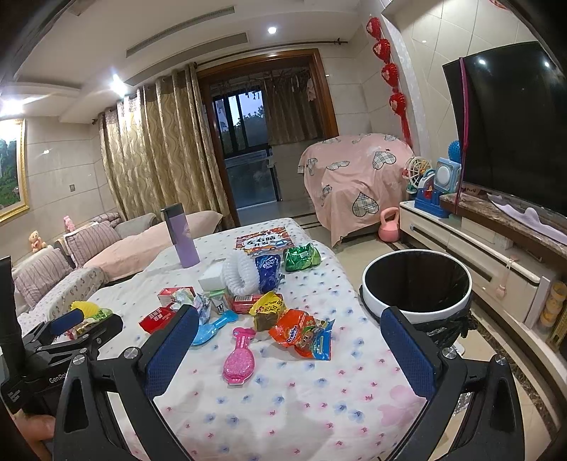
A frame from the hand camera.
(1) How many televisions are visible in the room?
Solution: One television
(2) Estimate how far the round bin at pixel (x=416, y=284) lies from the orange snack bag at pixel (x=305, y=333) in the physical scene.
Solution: 0.29 m
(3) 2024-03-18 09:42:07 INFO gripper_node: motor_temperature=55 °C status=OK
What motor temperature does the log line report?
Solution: The log line reports a motor temperature of 55 °C.
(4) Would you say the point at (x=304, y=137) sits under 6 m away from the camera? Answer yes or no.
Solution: yes
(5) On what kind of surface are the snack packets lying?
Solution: They are lying on a table covered with a white, patterned cloth.
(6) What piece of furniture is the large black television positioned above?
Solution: A white cabinet
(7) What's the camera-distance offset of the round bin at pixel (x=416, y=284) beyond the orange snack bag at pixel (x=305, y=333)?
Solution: 0.14 m
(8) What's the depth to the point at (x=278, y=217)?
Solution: 3.00 m
